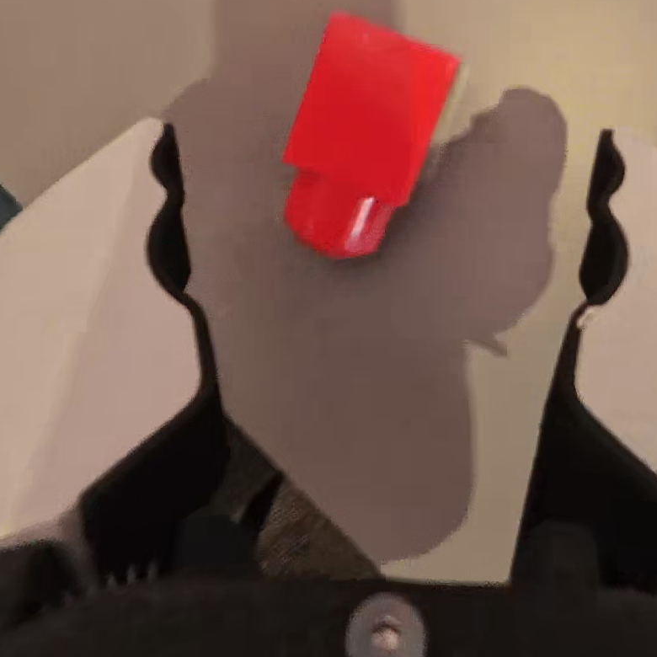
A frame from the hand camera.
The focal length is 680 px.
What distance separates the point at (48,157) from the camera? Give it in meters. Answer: around 0.202 m
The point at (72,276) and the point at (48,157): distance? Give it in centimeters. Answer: around 13.1 cm
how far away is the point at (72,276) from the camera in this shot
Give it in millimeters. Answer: around 90 mm
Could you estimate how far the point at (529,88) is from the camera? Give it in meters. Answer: around 0.169 m
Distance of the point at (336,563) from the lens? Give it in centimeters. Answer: around 112.0 cm
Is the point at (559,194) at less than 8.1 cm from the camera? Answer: no
